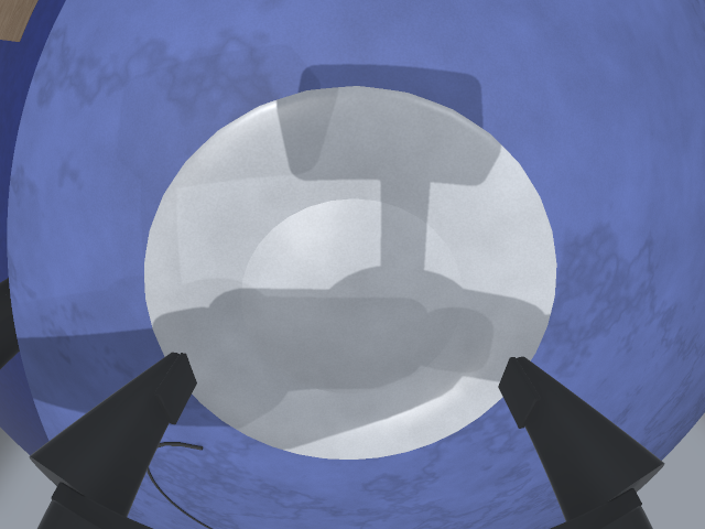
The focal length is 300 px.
[request] Tell me the distance from the viewpoint to the plate at (350, 271).
A) 2.2 in
B) 4.3 in
C) 8.3 in
[reply] B
[request] 7.2 in: is the spot at pixel (532, 315) farther than that from the camera?
A) No
B) Yes
[reply] A
[request] distance camera the spot at pixel (348, 179)
A) 3.7 in
B) 2.0 in
C) 1.1 in
[reply] A
